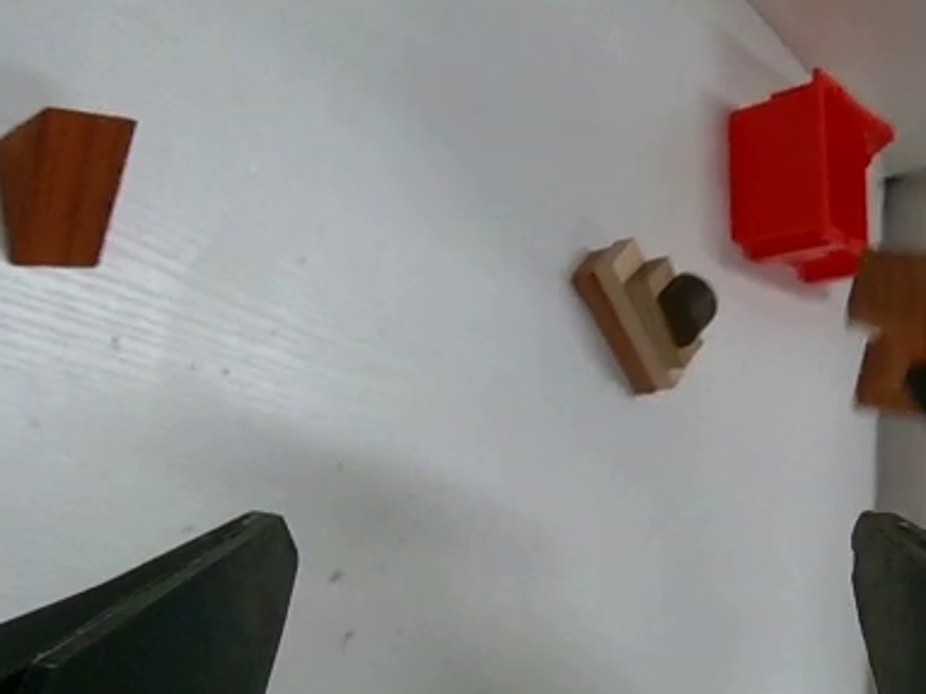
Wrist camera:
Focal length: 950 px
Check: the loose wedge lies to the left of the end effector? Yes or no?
Yes
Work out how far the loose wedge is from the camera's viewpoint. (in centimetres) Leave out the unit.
30.3
